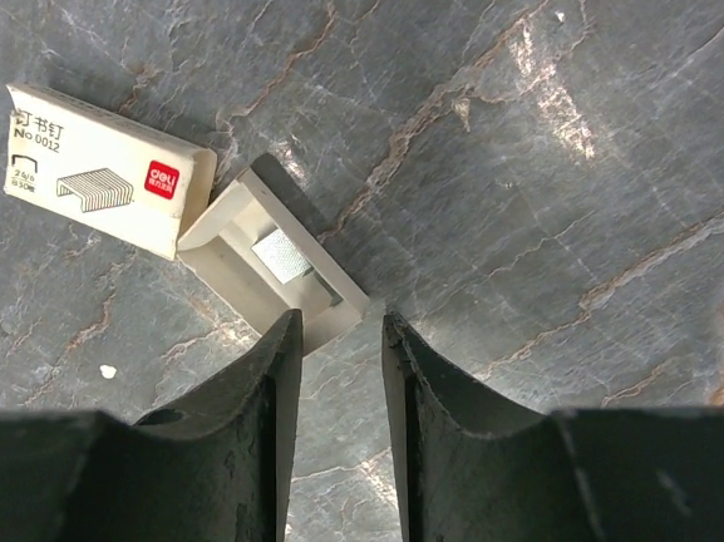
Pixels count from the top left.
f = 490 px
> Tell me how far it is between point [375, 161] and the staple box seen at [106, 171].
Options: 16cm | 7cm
7cm
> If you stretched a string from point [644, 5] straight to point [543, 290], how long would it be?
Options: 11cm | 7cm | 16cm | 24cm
7cm
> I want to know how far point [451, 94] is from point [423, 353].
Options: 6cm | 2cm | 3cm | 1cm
6cm
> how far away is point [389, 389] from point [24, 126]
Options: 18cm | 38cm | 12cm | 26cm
12cm
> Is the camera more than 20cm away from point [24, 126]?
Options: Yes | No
No
